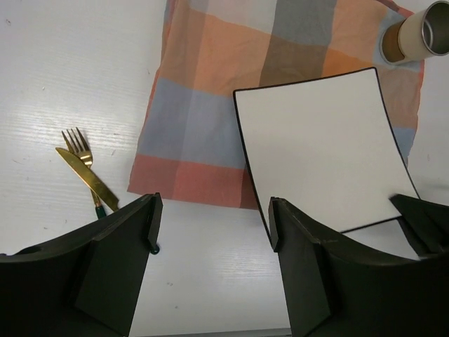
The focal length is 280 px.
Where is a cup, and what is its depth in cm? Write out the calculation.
Location: (418, 38)
Edge pixels: (412, 15), (421, 60)
Apparent span = √((421 − 412)² + (60 − 15)²) = 46 px
True span ≈ 6.8 cm
Distance from the camera = focal length × true span / apparent span = 280 × 6.8 / 46 = 41.4 cm
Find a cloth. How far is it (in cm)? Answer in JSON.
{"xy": [226, 45], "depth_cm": 38.7}
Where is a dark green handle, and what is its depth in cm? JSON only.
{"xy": [99, 210], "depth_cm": 37.4}
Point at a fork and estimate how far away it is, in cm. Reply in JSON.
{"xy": [81, 151], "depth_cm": 36.3}
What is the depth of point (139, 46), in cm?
37.1
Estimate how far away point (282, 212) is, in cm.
12.7
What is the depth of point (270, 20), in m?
0.401
